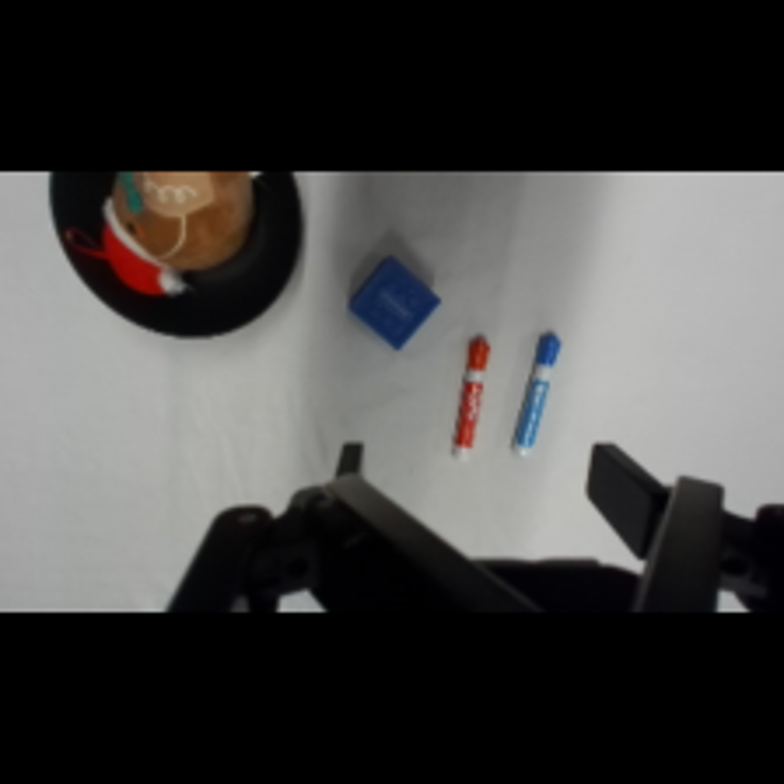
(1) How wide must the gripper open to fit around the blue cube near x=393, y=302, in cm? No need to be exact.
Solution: 6 centimetres
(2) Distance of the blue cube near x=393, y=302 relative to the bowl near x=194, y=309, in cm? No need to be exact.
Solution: 17 centimetres
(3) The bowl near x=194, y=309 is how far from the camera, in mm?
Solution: 355 millimetres
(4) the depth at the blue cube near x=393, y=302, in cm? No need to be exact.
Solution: 35 centimetres
